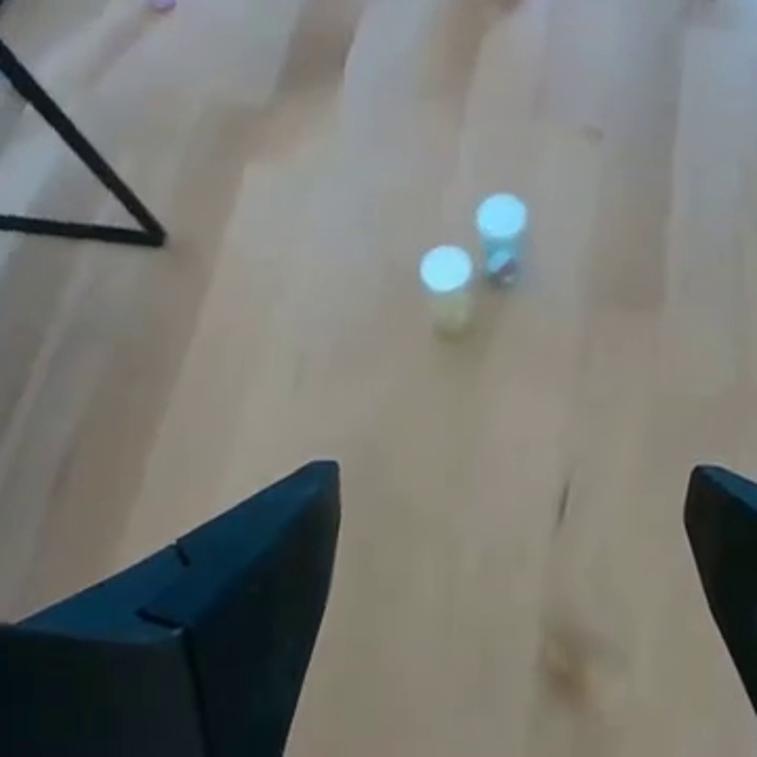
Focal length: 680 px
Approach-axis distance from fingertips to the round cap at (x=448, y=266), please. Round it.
roughly 27 centimeters

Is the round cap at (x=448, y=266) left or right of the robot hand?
left

